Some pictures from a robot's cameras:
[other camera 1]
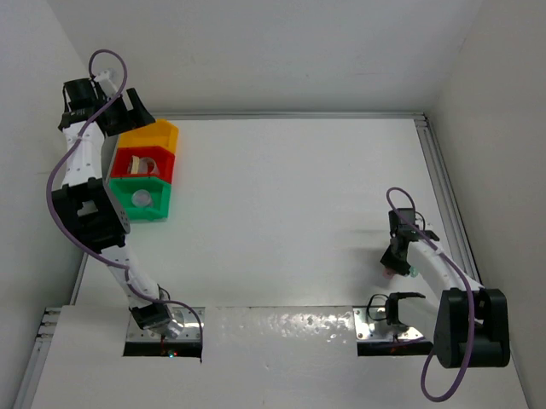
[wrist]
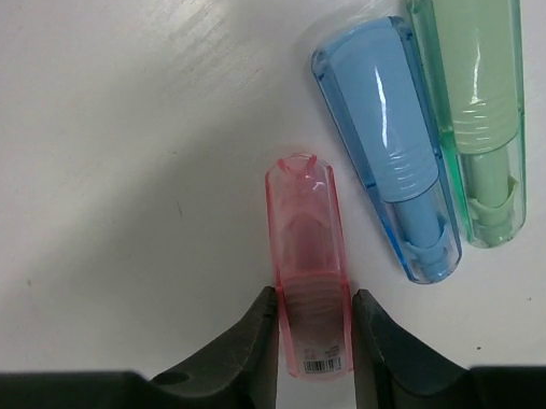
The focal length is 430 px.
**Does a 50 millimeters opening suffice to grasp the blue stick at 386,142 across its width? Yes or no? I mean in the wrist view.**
yes

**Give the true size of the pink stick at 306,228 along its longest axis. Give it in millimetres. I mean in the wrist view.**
about 75 millimeters

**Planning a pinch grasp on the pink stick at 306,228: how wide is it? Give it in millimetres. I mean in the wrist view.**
about 23 millimeters

